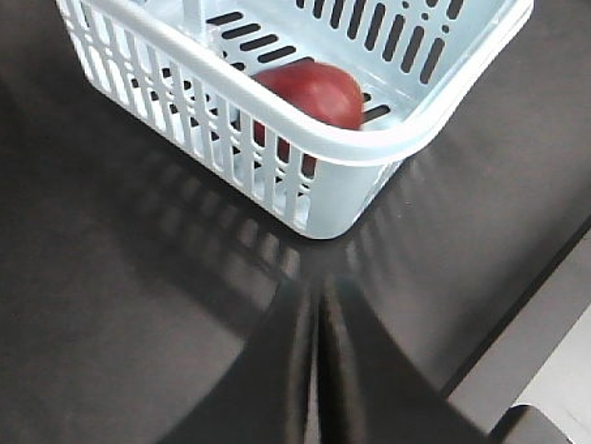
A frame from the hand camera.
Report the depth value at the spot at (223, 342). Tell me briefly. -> 15.5 in or so.
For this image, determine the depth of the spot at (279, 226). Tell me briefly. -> About 17.0 in.
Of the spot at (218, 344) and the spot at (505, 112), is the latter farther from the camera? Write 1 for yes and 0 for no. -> 1
